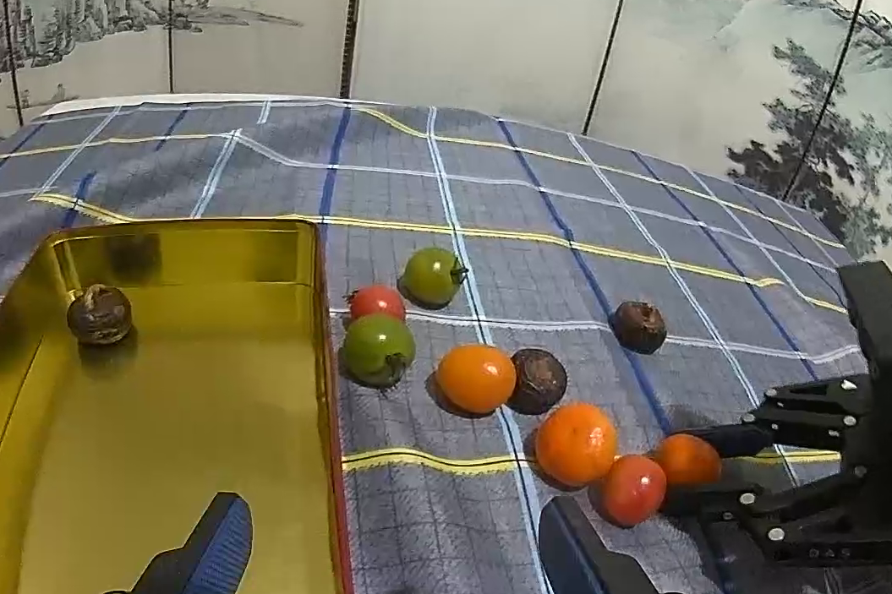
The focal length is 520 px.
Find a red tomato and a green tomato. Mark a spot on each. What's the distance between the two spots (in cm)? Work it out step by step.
Red tomato: at (637, 485), depth ≈ 21.8 cm
Green tomato: at (379, 344), depth ≈ 25.8 cm
Gap in the image plane ≈ 13.7 cm
Depth gap = 25.8 - 21.8 = 4.0 cm
Total distance = sqrt(gap in the image plane^2 + depth gap^2) = sqrt(13.7^2 + 4.0^2) = 14.3 cm
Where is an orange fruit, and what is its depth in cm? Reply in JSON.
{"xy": [576, 439], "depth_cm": 23.0}
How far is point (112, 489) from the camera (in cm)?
21.0
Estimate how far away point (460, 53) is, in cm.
84.7
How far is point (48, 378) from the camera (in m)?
0.25
